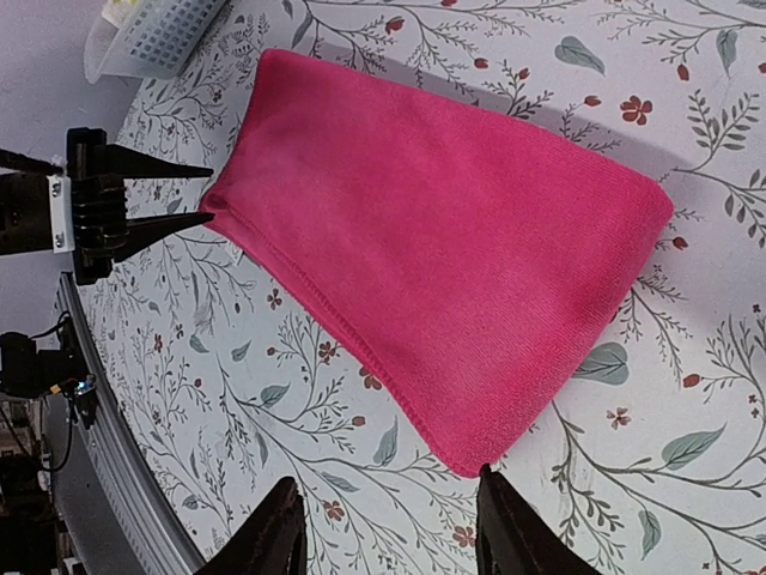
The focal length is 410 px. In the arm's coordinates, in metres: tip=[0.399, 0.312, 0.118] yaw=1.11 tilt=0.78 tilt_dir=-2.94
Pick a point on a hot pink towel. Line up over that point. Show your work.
Hot pink towel: at (467, 248)
Spot straight below the gripper: (485, 432)
Error right in the picture ≈ -0.010 m
Error up in the picture ≈ 0.082 m
Picture right, in the arm's axes = (cos(yaw), sin(yaw)) = (cos(1.11), sin(1.11)) = (0.445, 0.896)
Picture up, in the arm's axes = (-sin(yaw), cos(yaw)) = (-0.896, 0.445)
Move = error right · picture right + error up · picture up = -0.010 · (0.445, 0.896) + 0.082 · (-0.896, 0.445) = (-0.078, 0.028) m
New position = tip + move = (0.399, 0.312) + (-0.078, 0.028) = (0.321, 0.340) m
Distance to move = √((-0.078)² + 0.028²) = 0.083 m
Already lined up (within 0.02 m)? 0.083 ≥ 0.02, so no
